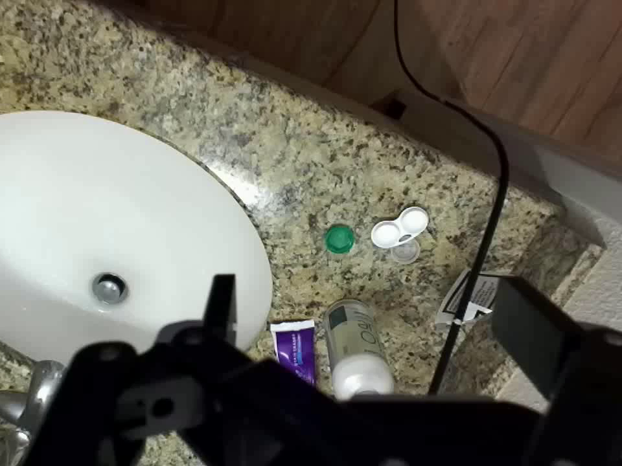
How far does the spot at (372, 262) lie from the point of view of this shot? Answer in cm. Estimated at 54.4 centimetres.
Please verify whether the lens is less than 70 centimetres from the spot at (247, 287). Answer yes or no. yes
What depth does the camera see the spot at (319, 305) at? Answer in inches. The depth is 22.3 inches.
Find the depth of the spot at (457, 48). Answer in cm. It's roughly 131.8 centimetres from the lens.
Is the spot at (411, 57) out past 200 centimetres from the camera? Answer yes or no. no
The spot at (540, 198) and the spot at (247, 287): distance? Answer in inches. About 13.1 inches, straight-line.
